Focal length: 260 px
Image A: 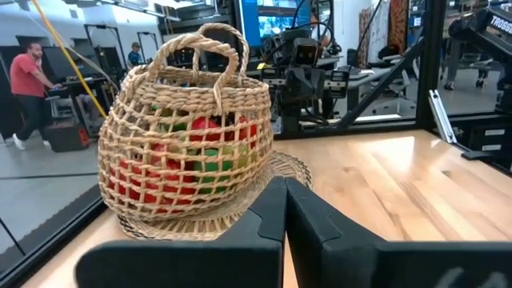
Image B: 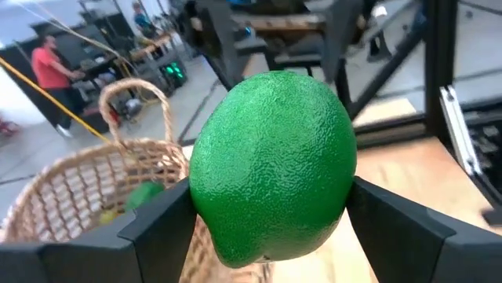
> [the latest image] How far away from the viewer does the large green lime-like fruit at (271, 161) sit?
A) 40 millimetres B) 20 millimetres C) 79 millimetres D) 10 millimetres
C
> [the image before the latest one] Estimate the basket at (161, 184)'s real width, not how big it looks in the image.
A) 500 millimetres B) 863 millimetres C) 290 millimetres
C
